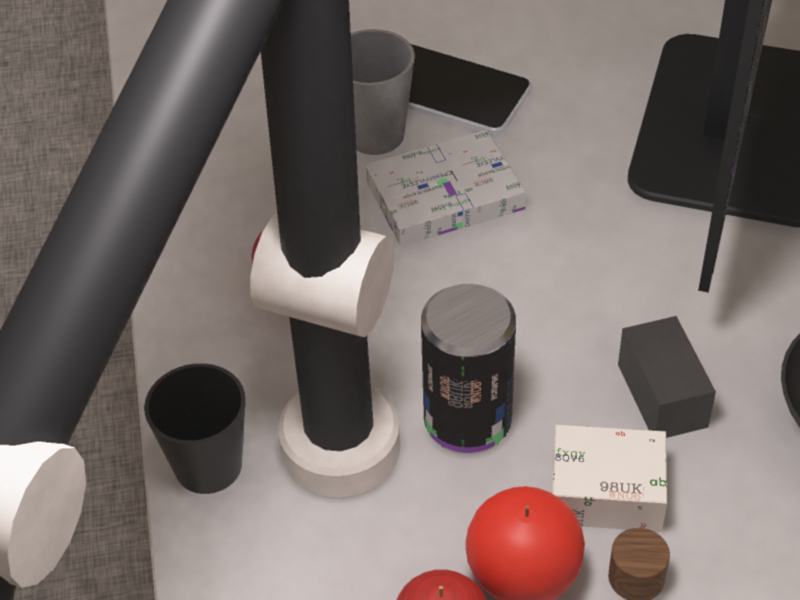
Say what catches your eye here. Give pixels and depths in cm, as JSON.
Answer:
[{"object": "cup", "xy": [199, 416], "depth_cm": 111.9}, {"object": "phone", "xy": [465, 91], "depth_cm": 137.6}]

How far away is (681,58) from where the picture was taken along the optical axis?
139.5 cm

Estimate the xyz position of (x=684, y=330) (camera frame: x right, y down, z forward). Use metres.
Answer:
(0.223, 0.024, 1.195)

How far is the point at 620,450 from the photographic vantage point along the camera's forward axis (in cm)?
107.6

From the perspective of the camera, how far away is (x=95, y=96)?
2.37 metres

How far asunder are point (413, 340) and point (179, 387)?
0.20 m

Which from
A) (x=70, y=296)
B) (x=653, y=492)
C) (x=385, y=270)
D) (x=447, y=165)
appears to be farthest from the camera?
(x=447, y=165)

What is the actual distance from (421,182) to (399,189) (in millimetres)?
20

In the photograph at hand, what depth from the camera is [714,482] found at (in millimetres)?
1101

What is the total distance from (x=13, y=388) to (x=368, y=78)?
70.4 centimetres

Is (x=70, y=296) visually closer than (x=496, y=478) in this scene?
Yes

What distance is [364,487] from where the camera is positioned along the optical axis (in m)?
1.09

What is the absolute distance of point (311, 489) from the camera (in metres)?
1.10

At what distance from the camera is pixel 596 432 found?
108.7 cm

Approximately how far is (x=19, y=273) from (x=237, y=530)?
113.9 cm

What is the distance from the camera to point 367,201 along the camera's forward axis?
130.0cm

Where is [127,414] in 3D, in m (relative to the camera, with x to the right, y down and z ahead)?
(-0.350, 0.147, 1.959)

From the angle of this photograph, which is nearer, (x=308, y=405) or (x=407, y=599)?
(x=407, y=599)
